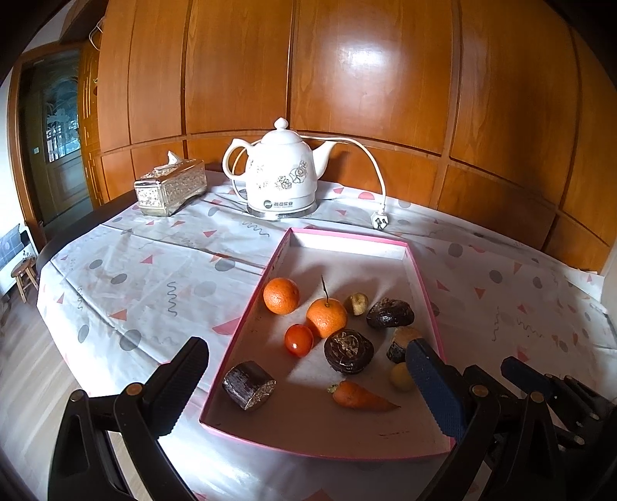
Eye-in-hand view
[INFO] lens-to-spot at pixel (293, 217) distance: 47.2 cm
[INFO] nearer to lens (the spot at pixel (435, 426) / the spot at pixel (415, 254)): the spot at pixel (435, 426)
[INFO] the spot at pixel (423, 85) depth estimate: 35.7 cm
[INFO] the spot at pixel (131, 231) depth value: 41.7 cm
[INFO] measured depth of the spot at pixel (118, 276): 29.7 cm
